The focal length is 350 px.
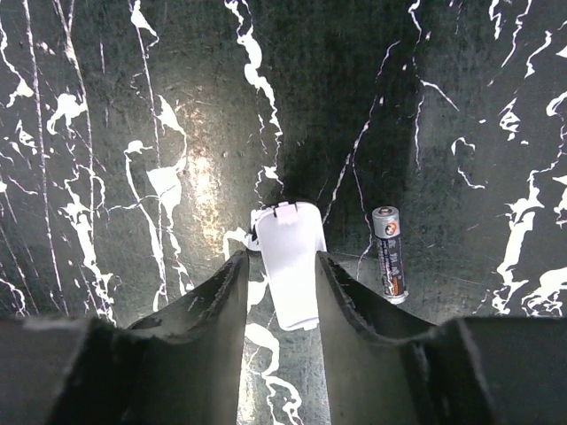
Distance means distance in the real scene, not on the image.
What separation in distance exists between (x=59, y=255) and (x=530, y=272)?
21.6 centimetres

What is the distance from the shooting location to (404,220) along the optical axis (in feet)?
0.464

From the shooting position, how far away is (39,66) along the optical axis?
0.132 metres

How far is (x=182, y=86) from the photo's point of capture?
129 mm

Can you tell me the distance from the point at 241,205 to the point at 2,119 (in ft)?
0.345

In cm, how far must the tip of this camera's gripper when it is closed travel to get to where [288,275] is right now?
0.9

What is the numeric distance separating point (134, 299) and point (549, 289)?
0.634 ft

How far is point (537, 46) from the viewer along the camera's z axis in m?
0.112

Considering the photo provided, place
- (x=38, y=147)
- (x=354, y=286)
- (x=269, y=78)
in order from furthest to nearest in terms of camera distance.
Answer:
1. (x=38, y=147)
2. (x=269, y=78)
3. (x=354, y=286)

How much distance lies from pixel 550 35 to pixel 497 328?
0.121 metres

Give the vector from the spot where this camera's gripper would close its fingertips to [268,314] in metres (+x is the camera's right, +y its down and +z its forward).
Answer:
(-0.007, 0.029, 0.021)

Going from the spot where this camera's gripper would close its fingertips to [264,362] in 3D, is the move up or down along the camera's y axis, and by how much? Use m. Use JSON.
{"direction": "down", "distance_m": 0.058}

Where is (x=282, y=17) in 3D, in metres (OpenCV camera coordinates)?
(-0.002, -0.067, 0.116)

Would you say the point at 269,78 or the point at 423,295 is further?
the point at 423,295

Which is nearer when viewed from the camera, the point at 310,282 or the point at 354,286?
the point at 354,286

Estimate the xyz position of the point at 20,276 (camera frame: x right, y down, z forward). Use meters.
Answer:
(-0.138, 0.031, 0.177)

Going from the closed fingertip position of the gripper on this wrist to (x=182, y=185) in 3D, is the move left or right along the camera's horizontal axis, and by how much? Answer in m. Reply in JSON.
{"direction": "left", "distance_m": 0.042}

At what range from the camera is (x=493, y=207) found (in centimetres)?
13.5

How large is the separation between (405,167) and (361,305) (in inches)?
2.61

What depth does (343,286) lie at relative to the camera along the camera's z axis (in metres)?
0.103

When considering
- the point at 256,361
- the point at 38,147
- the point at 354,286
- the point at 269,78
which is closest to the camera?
the point at 354,286

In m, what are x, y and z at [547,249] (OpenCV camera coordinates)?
(0.107, 0.013, 0.140)

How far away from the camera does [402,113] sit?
125 millimetres

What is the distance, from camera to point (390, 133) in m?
0.128

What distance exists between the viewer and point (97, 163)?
0.146 m

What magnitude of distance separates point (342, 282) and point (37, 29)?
0.142 metres

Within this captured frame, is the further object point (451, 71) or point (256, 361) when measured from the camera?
point (256, 361)
